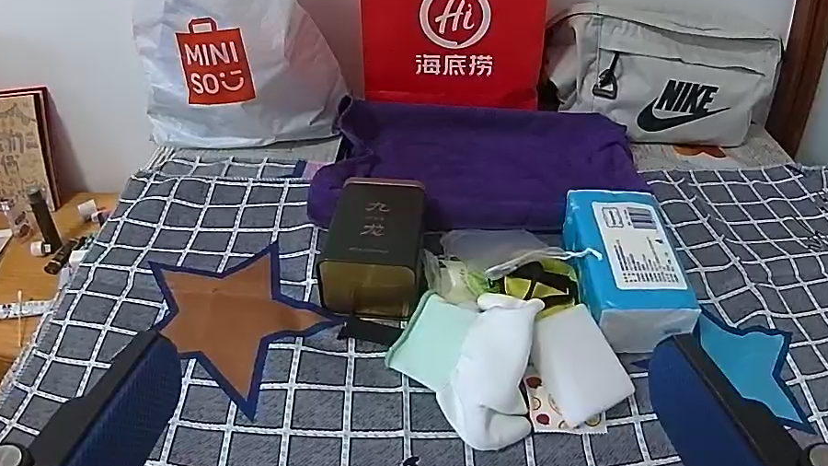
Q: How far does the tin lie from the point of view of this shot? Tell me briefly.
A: Around 43.8 cm.
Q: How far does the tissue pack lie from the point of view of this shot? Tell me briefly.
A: Around 43.4 cm.
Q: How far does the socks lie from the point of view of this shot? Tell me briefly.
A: Around 35.9 cm.
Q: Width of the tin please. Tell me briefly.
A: Around 7.8 cm across.
